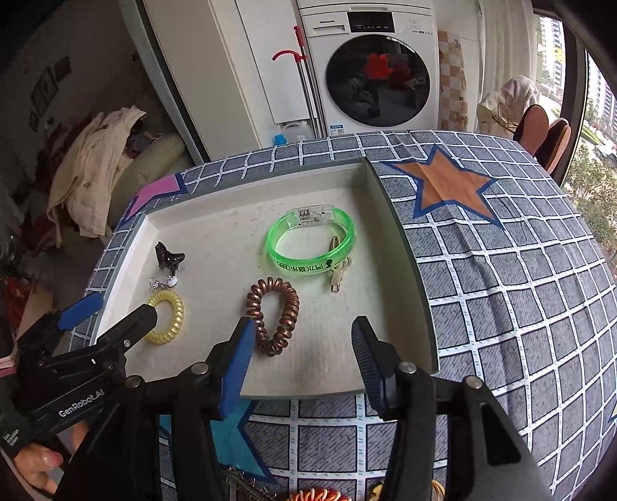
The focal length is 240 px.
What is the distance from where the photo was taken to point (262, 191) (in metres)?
0.256

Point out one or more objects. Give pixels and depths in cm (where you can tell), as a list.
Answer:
- grey checked cloth (501, 308): 13.5 cm
- translucent green bangle (310, 244)
- copper-brown spiral coil band (275, 315)

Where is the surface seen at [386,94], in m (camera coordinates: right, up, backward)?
(0.399, 0.795, -0.857)

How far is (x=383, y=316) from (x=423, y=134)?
0.991 ft

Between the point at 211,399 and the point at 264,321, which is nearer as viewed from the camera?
the point at 211,399

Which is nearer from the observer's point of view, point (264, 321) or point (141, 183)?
point (264, 321)

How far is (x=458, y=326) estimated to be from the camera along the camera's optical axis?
0.464ft

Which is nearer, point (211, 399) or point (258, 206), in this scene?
point (211, 399)

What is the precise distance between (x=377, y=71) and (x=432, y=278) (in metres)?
1.088

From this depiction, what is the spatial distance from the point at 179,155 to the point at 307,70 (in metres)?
0.675

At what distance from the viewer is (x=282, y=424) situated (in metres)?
0.131

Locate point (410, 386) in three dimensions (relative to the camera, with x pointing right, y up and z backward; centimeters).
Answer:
(3.5, -3.9, -6.3)

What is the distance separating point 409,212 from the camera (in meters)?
0.215

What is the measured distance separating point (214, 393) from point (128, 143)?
120.1 centimetres

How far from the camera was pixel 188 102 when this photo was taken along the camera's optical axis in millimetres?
735

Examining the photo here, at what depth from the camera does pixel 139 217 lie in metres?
0.344

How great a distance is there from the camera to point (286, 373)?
0.494ft

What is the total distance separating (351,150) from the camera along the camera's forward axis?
302mm
